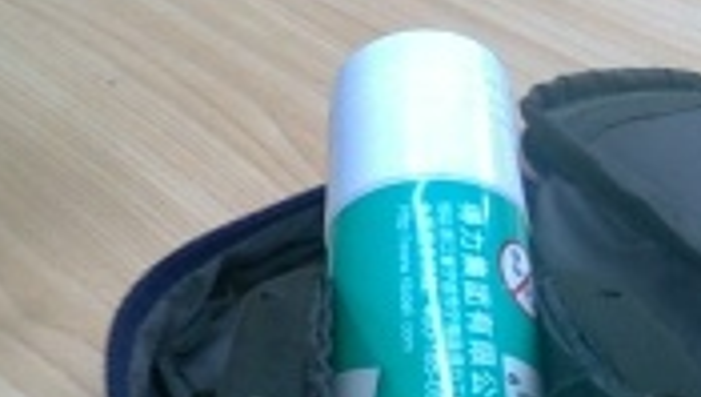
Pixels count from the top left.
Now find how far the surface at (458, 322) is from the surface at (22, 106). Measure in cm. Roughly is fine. roughly 28cm
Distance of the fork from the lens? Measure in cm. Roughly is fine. no fork in this image
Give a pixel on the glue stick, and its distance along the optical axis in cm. (426, 310), 9cm
